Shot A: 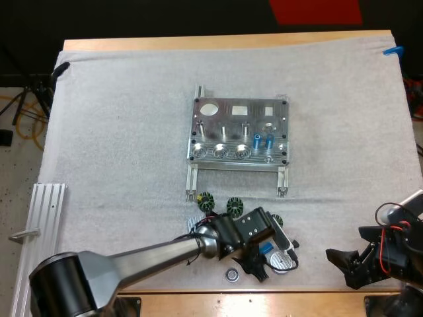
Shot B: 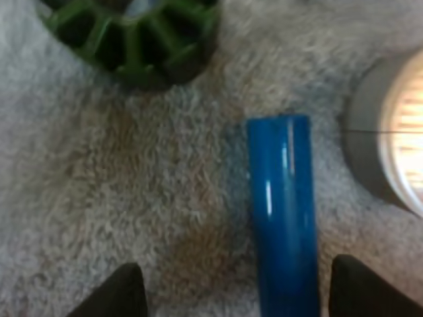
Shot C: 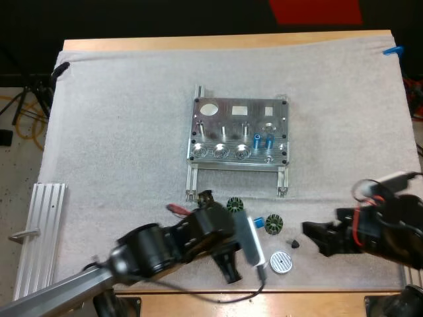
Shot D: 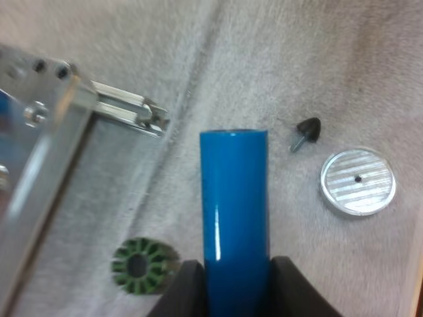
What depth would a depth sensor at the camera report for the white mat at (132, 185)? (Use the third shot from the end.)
4.7 inches or so.

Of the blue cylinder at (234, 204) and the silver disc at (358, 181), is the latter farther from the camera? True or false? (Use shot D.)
true

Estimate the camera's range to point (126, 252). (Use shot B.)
The depth is 4.7 inches.

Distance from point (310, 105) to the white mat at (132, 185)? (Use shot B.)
About 2.3 inches, straight-line.

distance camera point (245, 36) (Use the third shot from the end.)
About 4.6 inches.

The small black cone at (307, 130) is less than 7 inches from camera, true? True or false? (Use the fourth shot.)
false

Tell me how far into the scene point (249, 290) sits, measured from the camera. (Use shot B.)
Depth: 4.9 inches.

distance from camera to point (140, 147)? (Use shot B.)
Point (140, 147) sits about 4.6 inches away.

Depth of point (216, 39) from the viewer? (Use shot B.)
Depth: 4.4 inches.

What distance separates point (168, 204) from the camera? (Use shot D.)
12.7 inches, roughly.

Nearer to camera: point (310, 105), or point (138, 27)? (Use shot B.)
Going with point (138, 27).

